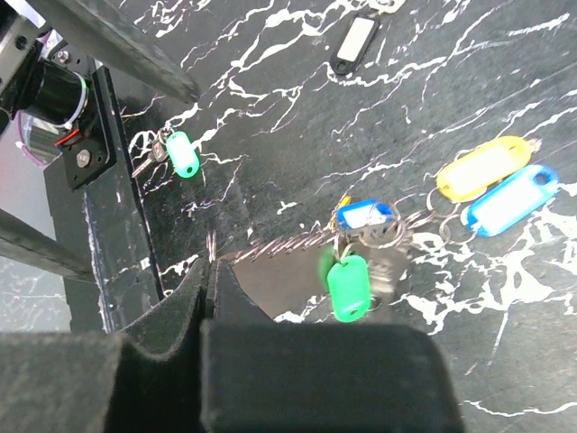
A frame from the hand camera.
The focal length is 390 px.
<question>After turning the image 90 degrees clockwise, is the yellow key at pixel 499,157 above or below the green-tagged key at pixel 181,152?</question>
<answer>below</answer>
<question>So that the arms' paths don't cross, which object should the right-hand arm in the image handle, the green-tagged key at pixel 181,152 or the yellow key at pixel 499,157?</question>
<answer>the yellow key</answer>
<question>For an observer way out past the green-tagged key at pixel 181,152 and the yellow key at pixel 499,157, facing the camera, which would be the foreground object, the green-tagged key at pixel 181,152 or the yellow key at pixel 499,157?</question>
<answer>the green-tagged key</answer>
